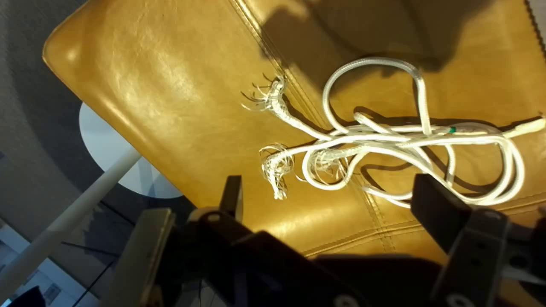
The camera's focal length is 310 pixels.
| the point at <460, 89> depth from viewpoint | 29.4 cm |
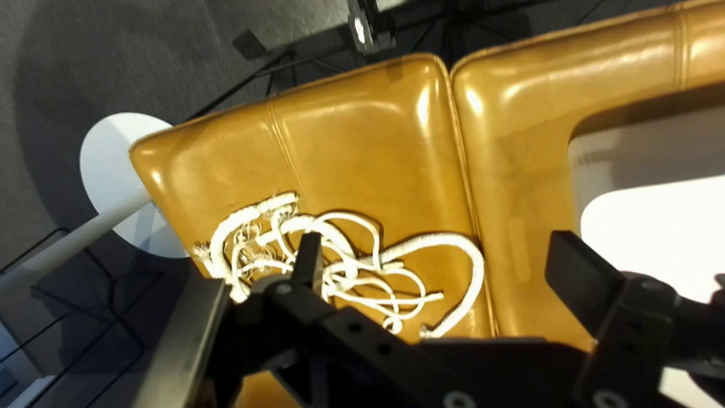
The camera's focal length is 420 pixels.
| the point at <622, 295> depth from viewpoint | 11.1 cm |
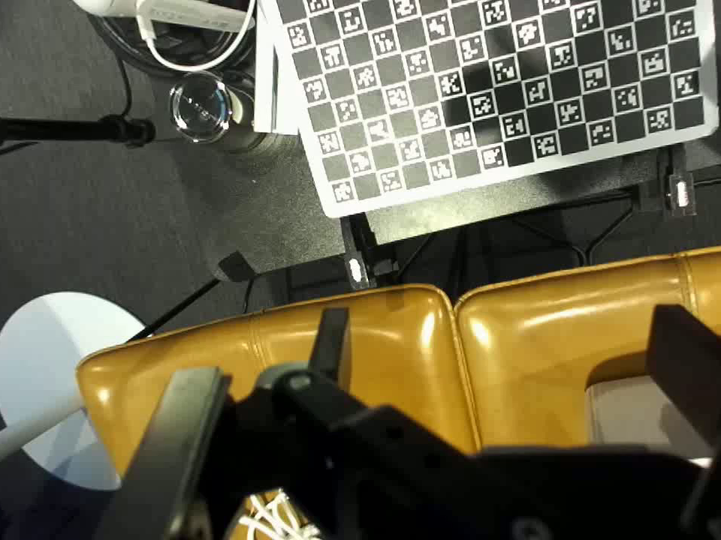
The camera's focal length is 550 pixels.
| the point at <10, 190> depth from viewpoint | 154.8 cm |
